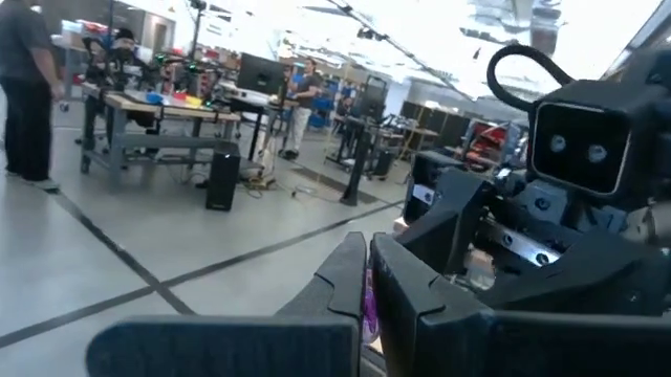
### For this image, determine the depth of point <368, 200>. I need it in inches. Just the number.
195.5

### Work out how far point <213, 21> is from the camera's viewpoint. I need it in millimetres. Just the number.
5164

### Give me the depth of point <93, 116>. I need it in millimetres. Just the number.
3258

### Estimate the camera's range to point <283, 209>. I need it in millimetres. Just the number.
3769

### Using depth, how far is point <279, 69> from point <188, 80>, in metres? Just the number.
1.000

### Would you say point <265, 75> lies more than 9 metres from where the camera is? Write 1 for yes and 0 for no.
0

